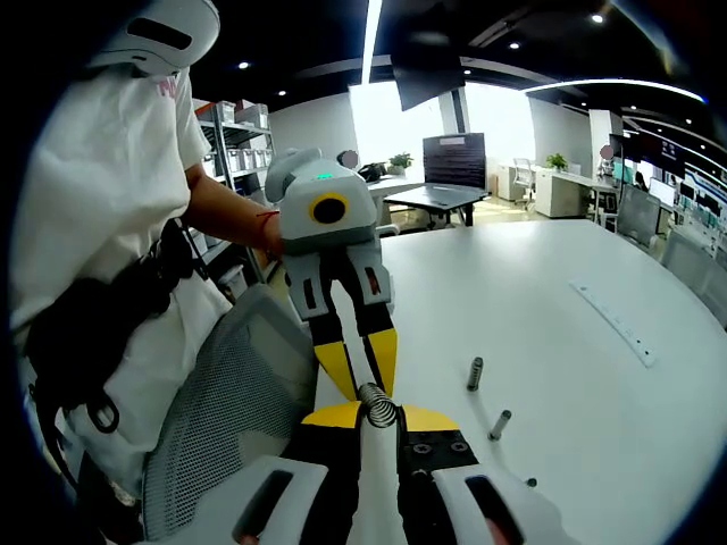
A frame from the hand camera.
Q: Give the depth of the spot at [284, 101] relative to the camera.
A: Depth: 3.036 meters.
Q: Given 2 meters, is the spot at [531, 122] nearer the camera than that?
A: no
